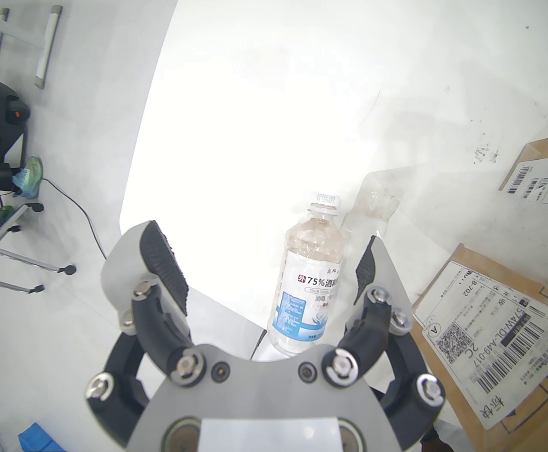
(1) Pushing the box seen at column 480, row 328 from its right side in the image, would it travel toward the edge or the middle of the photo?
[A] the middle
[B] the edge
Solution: [A] the middle
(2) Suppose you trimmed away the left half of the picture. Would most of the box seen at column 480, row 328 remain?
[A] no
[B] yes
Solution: [B] yes
